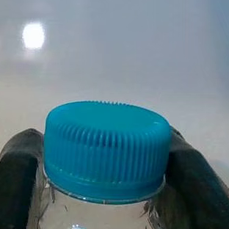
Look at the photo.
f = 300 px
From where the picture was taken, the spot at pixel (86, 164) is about 64 mm away.
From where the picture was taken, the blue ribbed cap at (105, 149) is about 63 mm away.
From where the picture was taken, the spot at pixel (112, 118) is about 70 mm away.
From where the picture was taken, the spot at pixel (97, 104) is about 79 mm away.
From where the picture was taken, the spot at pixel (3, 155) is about 69 mm away.
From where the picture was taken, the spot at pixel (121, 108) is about 77 mm away.
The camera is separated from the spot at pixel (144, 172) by 66 mm.
